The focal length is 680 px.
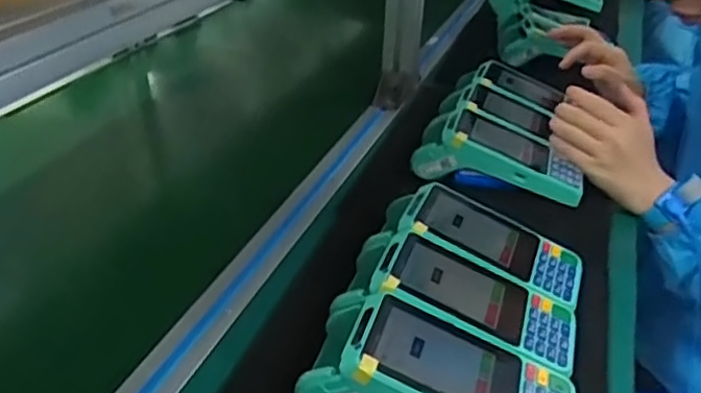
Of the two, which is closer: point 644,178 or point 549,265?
point 549,265

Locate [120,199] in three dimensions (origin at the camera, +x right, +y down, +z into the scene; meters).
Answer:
(-0.389, 0.005, 1.148)

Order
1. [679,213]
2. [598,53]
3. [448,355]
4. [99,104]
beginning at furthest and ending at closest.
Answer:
[99,104] > [598,53] > [679,213] > [448,355]

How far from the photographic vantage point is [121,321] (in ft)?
3.943

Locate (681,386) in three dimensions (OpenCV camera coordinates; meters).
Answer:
(0.382, 0.219, 0.782)

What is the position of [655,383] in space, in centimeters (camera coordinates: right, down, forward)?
(35.8, 21.9, 79.6)

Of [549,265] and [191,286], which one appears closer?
[549,265]

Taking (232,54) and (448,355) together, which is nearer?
(448,355)

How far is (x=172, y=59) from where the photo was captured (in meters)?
1.138

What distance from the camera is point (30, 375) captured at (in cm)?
111.9

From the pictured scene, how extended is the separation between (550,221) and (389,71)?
0.365 m

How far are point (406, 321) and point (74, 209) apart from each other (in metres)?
0.836

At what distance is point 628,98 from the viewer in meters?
0.657

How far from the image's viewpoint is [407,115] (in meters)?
0.865

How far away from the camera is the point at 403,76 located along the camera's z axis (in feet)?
2.983

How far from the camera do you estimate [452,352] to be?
1.428 feet

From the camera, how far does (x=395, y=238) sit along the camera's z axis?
52.3 centimetres

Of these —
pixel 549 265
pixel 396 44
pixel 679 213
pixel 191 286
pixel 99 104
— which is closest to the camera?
pixel 549 265

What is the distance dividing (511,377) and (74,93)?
0.824 m

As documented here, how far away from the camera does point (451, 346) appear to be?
440 millimetres

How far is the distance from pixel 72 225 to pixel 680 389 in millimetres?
927

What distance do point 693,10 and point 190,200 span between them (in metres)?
0.853

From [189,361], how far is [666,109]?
582 millimetres
